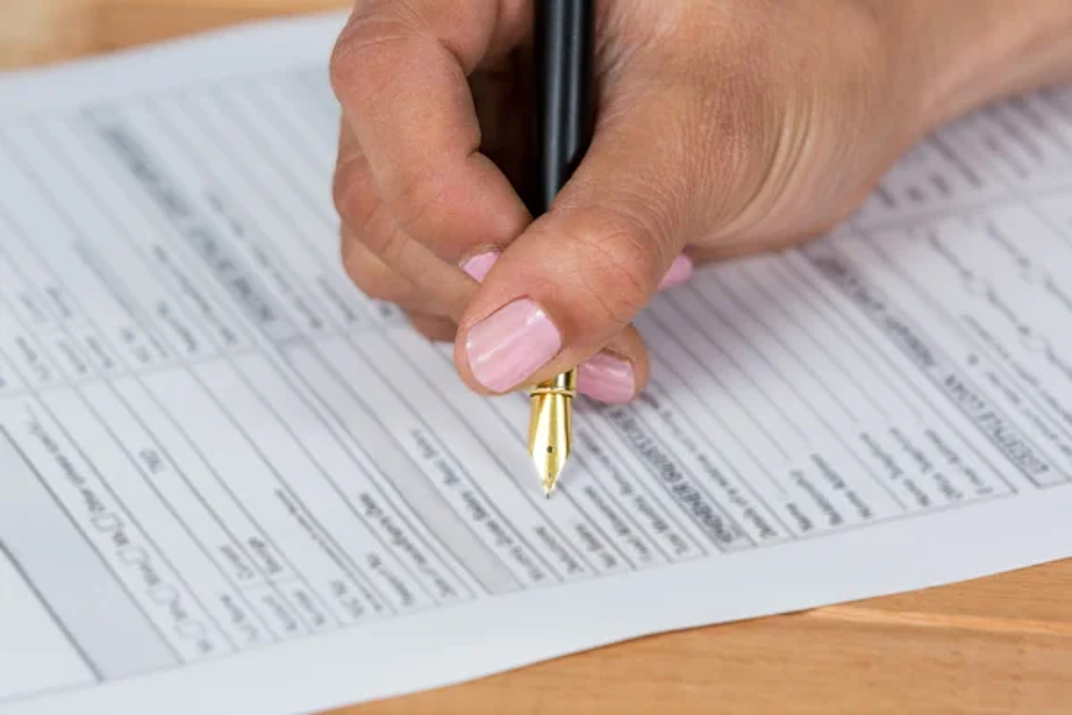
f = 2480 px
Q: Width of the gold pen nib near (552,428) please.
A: Roughly 0.006 m.
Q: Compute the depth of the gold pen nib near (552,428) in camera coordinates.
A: 0.371 m from the camera.
